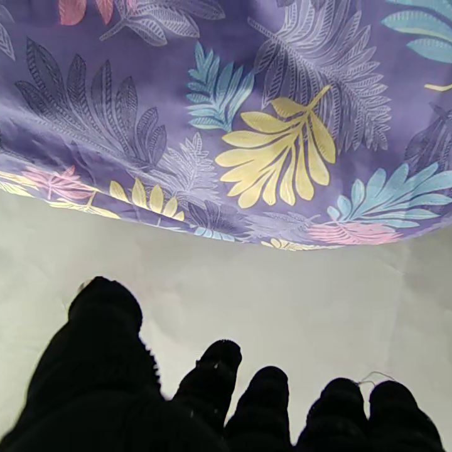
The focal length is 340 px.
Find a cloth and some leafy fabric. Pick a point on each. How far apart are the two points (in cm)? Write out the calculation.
Cloth: at (293, 124), depth ≈ 19.9 cm
Leafy fabric: at (220, 88), depth ≈ 17.7 cm
Offset across the image ≈ 4.2 cm
Depth offset = 19.9 - 17.7 = 2.2 cm
Total distance = √(offset across the image² + depth offset²) = √(4.2² + 2.2²) = 4.7 cm
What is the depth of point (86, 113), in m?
0.175
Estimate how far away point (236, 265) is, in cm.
63.9
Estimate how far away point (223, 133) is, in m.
0.197
